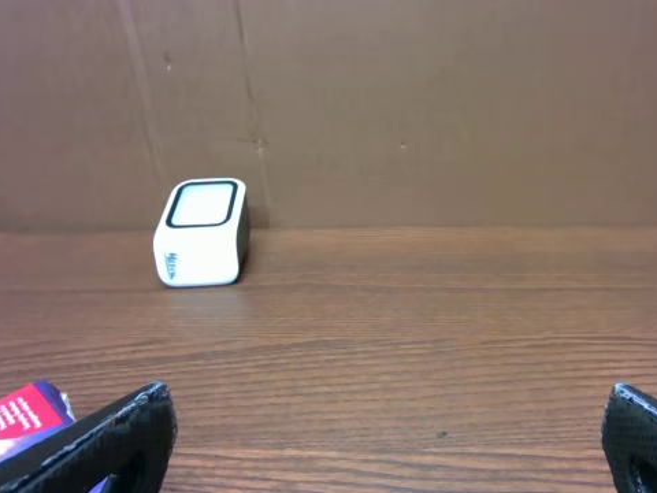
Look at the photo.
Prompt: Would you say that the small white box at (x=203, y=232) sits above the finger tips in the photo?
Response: yes

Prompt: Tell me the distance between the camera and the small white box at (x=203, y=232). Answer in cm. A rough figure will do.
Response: 48

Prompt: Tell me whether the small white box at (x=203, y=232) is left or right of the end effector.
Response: left

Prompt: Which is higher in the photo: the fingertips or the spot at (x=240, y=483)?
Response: the fingertips

